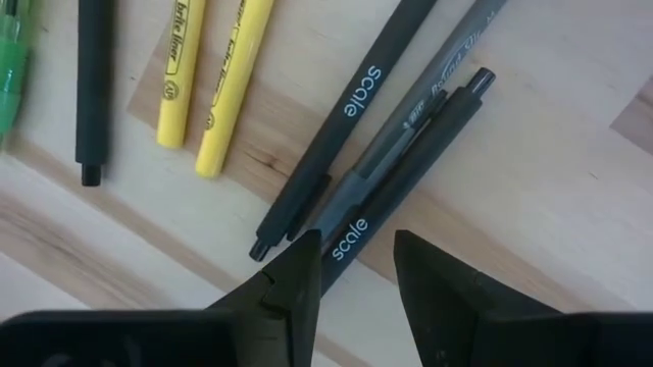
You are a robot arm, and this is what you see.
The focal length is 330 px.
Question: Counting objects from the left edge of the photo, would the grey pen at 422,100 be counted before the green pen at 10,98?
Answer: no

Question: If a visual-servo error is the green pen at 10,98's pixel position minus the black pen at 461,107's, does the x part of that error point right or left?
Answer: left

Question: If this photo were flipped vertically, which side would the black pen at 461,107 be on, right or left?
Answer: right

